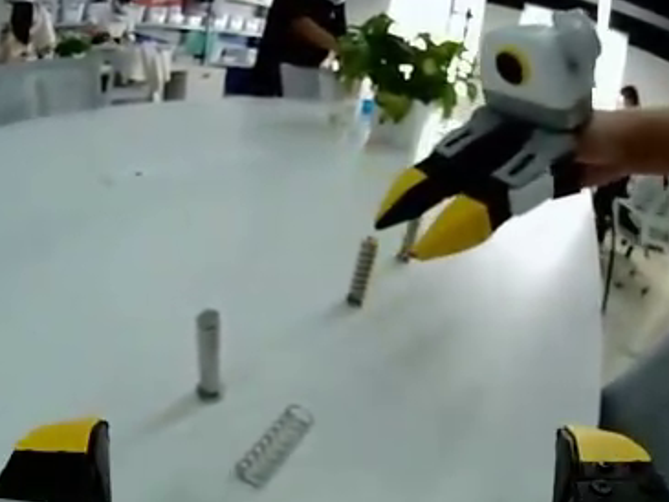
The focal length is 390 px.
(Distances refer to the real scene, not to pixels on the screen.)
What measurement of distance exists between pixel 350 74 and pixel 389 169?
1.151ft

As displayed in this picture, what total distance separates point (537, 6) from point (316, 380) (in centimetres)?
557.4

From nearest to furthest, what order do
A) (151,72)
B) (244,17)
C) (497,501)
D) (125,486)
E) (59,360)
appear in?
(125,486)
(497,501)
(59,360)
(151,72)
(244,17)

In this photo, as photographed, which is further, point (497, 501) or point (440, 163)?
point (440, 163)

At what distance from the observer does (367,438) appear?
0.647 ft

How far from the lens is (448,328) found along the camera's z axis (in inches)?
11.83

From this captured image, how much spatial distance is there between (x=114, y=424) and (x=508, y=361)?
0.898ft

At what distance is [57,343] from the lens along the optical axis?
205 mm

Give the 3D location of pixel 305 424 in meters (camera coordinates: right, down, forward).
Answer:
(-0.017, 0.096, 0.200)

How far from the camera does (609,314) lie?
2152 mm

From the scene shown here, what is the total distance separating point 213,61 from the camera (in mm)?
3832

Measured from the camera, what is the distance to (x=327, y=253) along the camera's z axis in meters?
0.379

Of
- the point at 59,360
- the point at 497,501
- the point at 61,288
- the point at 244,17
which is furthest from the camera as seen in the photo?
the point at 244,17

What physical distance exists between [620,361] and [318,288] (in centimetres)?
221.8

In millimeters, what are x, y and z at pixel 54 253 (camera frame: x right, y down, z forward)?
(-256, 3, 287)

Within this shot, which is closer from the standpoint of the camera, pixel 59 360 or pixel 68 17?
pixel 59 360

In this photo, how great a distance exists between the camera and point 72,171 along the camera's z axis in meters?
0.465

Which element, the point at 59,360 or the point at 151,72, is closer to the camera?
the point at 59,360

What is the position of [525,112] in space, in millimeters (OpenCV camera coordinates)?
(129, -94, 229)

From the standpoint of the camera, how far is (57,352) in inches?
7.78

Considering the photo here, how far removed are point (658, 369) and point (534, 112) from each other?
0.724ft

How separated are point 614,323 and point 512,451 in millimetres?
2567

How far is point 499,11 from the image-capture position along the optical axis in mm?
4172
